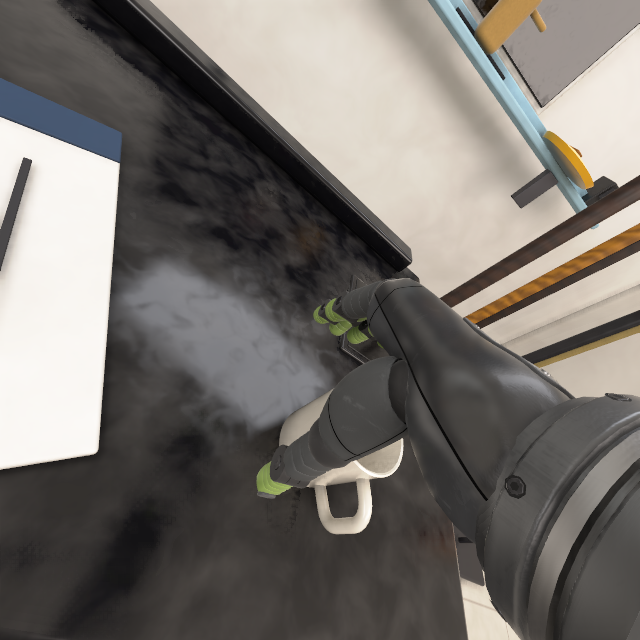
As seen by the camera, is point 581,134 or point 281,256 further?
point 581,134

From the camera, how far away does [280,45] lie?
4.964 ft

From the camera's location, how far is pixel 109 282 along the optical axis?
0.259 metres

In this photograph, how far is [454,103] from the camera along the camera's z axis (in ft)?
5.088

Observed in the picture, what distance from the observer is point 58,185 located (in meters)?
0.274

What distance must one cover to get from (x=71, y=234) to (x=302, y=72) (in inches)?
72.87

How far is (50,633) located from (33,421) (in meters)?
0.116

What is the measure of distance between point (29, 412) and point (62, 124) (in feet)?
1.027

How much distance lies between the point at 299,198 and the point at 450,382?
0.594m

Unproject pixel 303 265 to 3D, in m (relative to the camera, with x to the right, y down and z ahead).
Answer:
(-0.028, -0.093, 0.483)

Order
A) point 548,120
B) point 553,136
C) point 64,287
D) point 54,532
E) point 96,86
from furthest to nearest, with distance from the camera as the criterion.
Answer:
point 548,120 > point 553,136 > point 96,86 > point 64,287 > point 54,532

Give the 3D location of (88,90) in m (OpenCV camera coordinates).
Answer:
(-0.305, -0.302, 0.373)

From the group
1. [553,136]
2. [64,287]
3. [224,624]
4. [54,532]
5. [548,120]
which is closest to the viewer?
[54,532]

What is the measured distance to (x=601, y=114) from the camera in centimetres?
148.0

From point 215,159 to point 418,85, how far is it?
5.280 ft

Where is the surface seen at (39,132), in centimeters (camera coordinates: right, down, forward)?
(-28.7, -19.2, 29.0)

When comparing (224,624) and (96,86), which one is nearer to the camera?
(224,624)

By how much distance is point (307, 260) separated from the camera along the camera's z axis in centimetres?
49.8

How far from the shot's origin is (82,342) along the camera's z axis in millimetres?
223

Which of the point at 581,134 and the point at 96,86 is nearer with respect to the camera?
the point at 96,86

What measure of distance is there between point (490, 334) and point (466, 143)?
1658mm

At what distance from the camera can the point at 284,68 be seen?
1.574m

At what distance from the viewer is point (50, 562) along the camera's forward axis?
166mm
